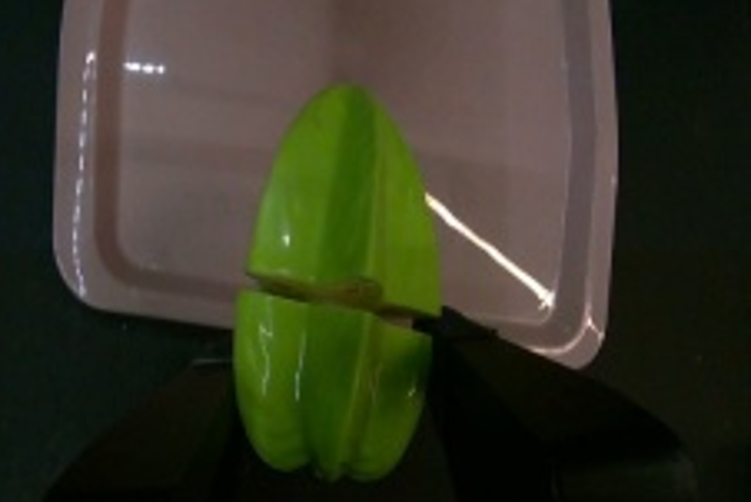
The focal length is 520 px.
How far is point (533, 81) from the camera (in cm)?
21.4
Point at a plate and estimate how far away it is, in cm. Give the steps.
Pixel: (201, 24)
Edge pixels: (61, 52), (616, 116)
Apparent span = √((616 − 61)² + (116 − 52)²) = 559 px
True span ≈ 21.5 cm
Depth = focal length × true span ÷ apparent span = 520 × 21.5 ÷ 559 = 20.0 cm
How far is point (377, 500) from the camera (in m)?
0.187
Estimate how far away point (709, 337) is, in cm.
22.8
